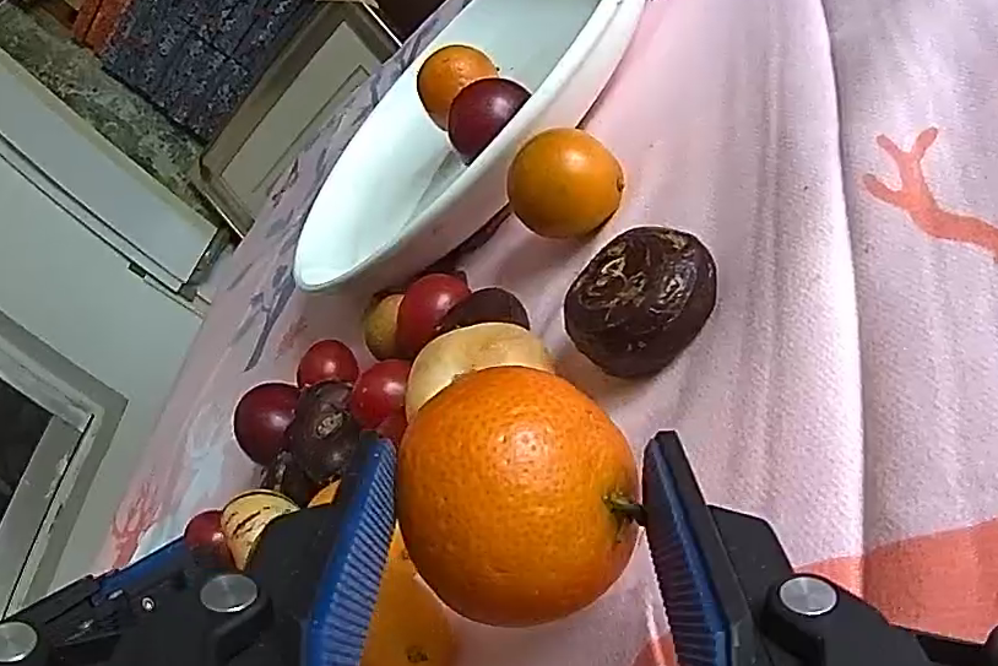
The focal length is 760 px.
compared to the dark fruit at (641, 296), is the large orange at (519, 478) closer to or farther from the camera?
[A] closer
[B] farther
A
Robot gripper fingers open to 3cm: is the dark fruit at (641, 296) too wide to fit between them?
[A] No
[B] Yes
B
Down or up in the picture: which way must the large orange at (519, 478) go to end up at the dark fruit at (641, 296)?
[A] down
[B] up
B
